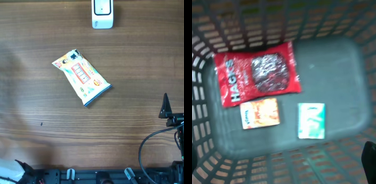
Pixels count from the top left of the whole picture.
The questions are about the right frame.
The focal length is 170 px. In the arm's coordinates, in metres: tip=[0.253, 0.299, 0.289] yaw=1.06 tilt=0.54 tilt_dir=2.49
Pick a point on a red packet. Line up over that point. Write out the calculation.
Red packet: pixel (256, 74)
Where the gripper would land: (269, 117)
Error right in the image ≈ -0.026 m
Error up in the image ≈ 0.087 m
Image right, in the arm's axes = (cos(yaw), sin(yaw)) = (cos(1.06), sin(1.06)) = (0.489, 0.872)
Image up, in the arm's axes = (-sin(yaw), cos(yaw)) = (-0.872, 0.489)
Move = error right × image right + error up × image up = -0.026 × (0.489, 0.872) + 0.087 × (-0.872, 0.489) = (-0.089, 0.020) m
Target = tip + move = (0.253, 0.299) + (-0.089, 0.020) = (0.164, 0.319) m
Distance to move = √((-0.089)² + 0.020²) = 0.091 m
Lined up before moving (within 0.02 m)? 0.091 ≥ 0.02, so no
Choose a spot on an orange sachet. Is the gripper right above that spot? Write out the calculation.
Orange sachet: pixel (260, 113)
Where the gripper would land: (269, 117)
Error right in the image ≈ -0.018 m
Error up in the image ≈ 0.008 m
Image right, in the arm's axes = (cos(yaw), sin(yaw)) = (cos(1.06), sin(1.06)) = (0.489, 0.872)
Image up, in the arm's axes = (-sin(yaw), cos(yaw)) = (-0.872, 0.489)
Move = error right × image right + error up × image up = -0.018 × (0.489, 0.872) + 0.008 × (-0.872, 0.489) = (-0.016, -0.012) m
Target = tip + move = (0.253, 0.299) + (-0.016, -0.012) = (0.237, 0.287) m
Distance to move = √((-0.016)² + (-0.012)²) = 0.02000 m
Lined up (within 0.02 m)? 0.02000 ≥ 0.02, so no
